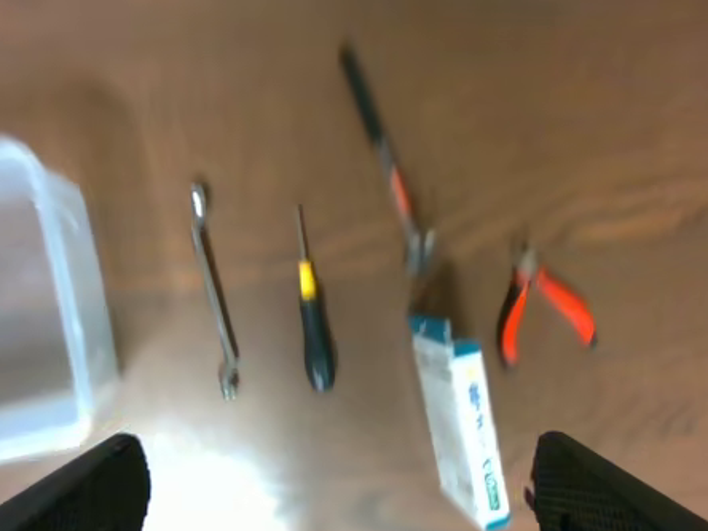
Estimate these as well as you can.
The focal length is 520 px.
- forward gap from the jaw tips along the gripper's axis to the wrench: 11.5 inches
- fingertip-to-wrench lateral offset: Left by 3.7 inches
